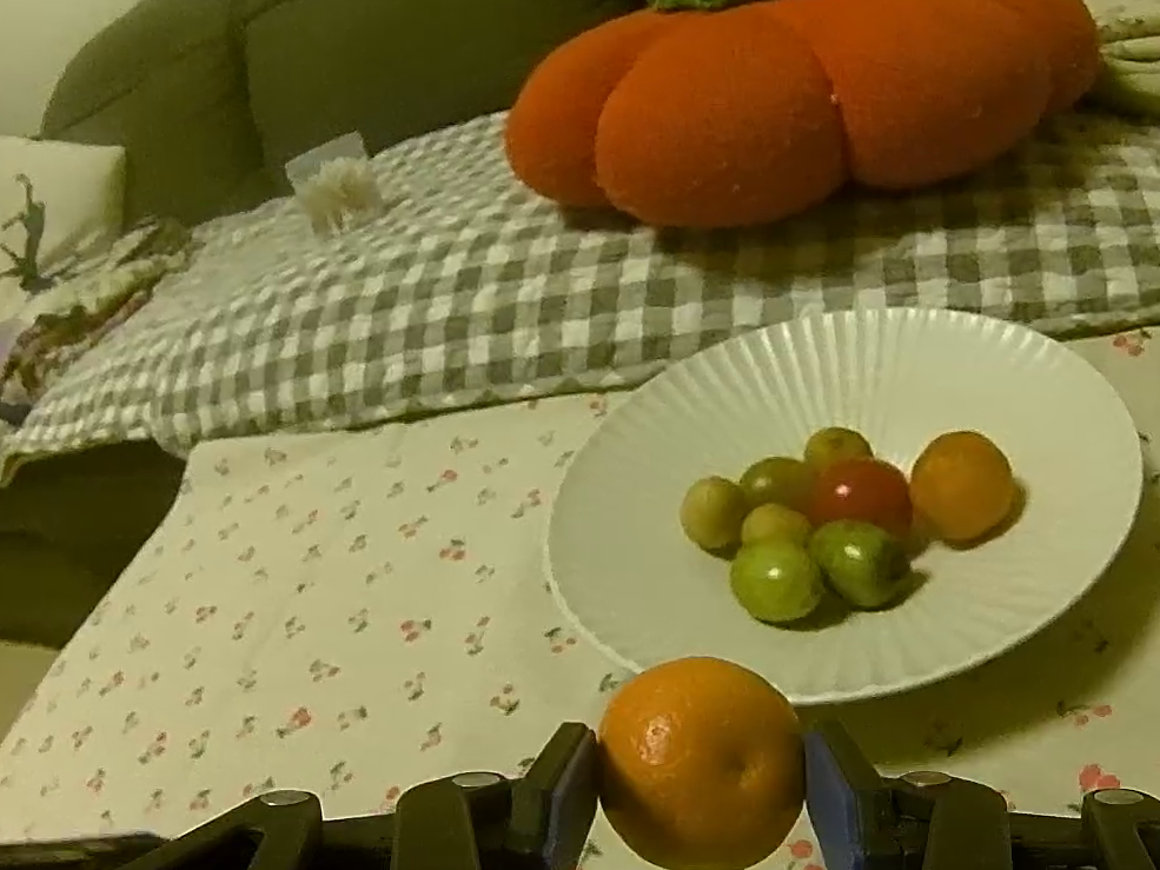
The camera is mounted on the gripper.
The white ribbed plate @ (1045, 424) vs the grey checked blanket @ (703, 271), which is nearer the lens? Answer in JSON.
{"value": "white ribbed plate"}
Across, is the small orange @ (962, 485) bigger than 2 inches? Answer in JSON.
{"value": false}
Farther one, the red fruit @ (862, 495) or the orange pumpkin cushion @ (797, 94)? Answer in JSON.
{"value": "orange pumpkin cushion"}
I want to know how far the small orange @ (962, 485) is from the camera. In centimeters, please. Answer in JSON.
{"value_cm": 28.3}
